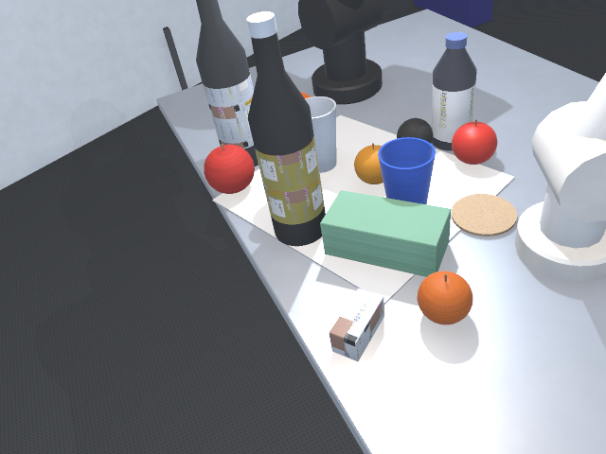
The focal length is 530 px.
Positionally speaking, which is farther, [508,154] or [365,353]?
[508,154]

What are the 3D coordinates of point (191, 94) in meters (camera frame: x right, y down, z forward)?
(-0.240, -0.287, 1.142)

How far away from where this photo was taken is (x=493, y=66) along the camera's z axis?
1044 mm

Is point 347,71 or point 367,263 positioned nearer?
point 367,263

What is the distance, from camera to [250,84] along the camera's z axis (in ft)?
2.702

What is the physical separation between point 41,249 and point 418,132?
6.415 feet

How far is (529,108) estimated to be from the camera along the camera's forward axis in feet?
2.997

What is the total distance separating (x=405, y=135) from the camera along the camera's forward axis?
82.1cm

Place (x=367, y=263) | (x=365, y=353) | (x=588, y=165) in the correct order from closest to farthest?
(x=588, y=165), (x=365, y=353), (x=367, y=263)

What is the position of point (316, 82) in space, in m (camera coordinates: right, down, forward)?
(0.027, -0.279, 1.023)

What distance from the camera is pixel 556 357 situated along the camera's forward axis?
0.550m

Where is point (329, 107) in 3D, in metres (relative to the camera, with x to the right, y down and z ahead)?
(0.040, -0.186, 0.822)

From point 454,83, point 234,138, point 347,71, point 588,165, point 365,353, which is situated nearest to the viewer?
point 588,165

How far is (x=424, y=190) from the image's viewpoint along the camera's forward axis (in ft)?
2.313

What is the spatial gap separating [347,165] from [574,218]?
0.377 metres

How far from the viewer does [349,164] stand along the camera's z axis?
85.9cm

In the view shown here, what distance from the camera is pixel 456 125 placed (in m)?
0.820

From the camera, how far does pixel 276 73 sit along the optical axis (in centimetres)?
58.8

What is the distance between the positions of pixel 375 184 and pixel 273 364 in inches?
39.48

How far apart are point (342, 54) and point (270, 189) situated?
1.369 ft

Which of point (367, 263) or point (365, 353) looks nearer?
point (365, 353)

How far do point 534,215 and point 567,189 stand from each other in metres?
0.127

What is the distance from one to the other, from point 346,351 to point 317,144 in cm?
35.1
